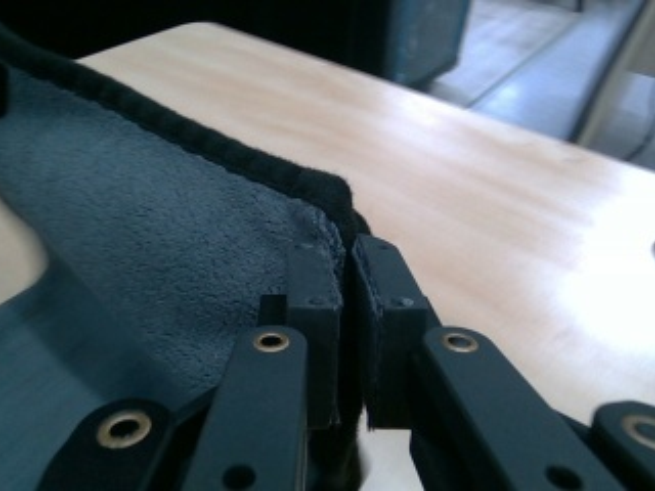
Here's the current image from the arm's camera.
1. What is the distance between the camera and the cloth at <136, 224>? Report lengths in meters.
about 0.140 meters
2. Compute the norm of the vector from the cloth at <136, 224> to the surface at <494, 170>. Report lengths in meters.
about 0.269 meters
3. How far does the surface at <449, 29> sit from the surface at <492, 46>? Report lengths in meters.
about 0.638 meters
